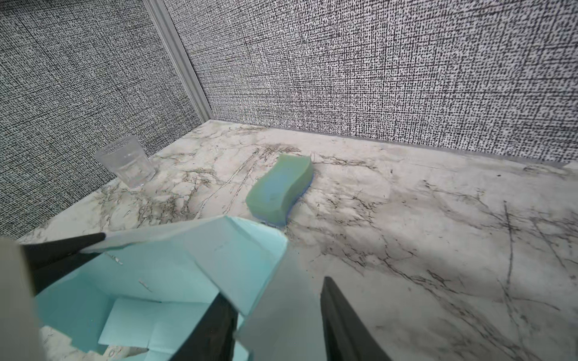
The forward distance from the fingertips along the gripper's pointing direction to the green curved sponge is 0.179 m.
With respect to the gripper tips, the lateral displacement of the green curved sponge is 0.005 m to the right.
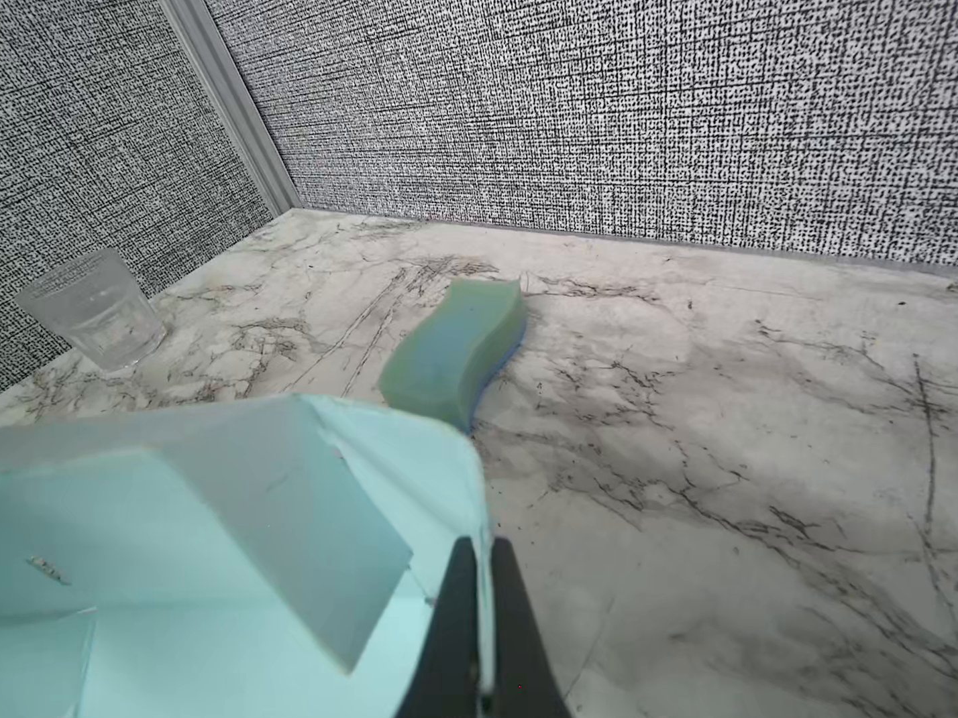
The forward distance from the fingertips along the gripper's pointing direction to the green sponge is 0.179 m.
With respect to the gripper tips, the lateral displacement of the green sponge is 0.018 m to the left.
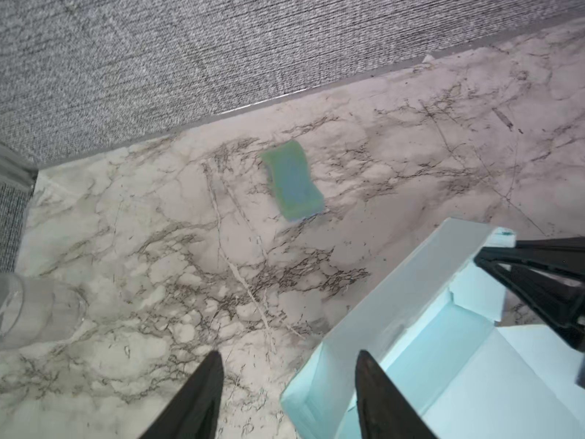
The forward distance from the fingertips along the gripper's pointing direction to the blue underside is 0.278 m.
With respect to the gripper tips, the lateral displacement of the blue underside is 0.012 m to the right.
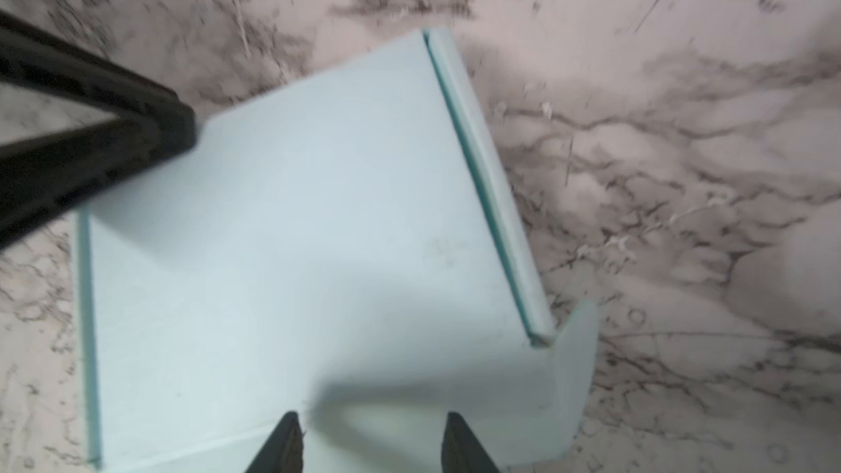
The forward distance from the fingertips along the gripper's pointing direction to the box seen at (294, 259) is 0.036 m.
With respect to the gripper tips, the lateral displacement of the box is 0.024 m to the left.
